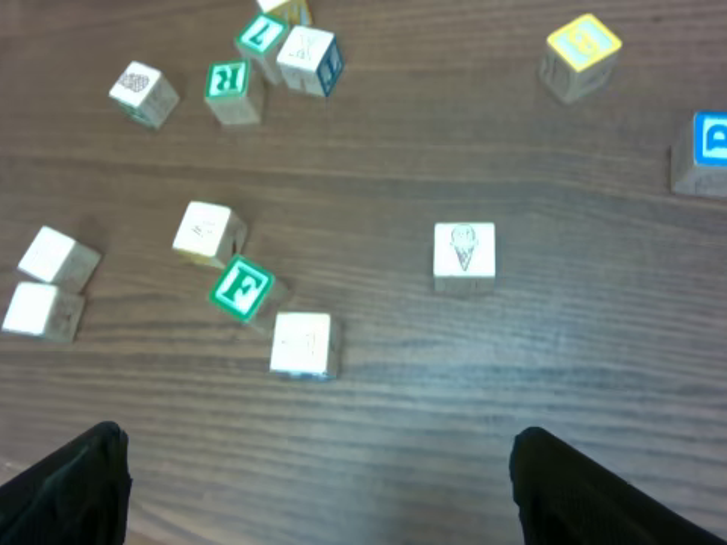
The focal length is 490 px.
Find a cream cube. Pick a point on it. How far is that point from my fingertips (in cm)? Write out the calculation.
Where the fingertips would meet: at (330, 450), depth ≈ 9.5 cm
Cream cube: at (58, 262), depth ≈ 30.8 cm
Ahead = object depth - fingertip depth = 30.8 - 9.5 = 21.3 cm
Right of the fingertips ≈ -17.2 cm
Down from the fingertips ≈ -4.0 cm
Total distance = √(ahead² + right² + down²) = √(21.3² + (-17.2)² + (-4.0)²) = 27.7 cm
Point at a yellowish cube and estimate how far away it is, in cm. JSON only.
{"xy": [580, 59], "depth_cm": 27.0}
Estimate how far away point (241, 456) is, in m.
0.271
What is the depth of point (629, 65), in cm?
29.7
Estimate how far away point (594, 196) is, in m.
0.275
